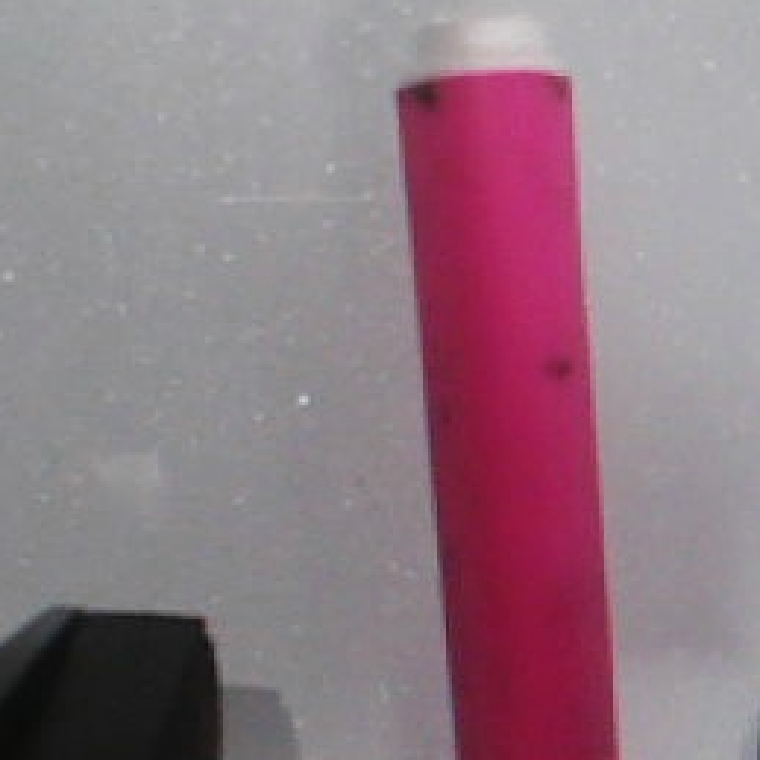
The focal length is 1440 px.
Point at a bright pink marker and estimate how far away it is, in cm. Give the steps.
Pixel: (488, 124)
Endpoints: (446, 600), (604, 588)
Size in pixels = √((604 - 446)² + (600 - 588)²) = 158 px
True size ≈ 1.4 cm
Depth = focal length · true size / size in pixels = 1440 · 1.4 / 158 = 12.8 cm
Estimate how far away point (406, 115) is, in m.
0.127
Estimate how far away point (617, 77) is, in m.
0.139
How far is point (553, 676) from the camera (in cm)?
12.9
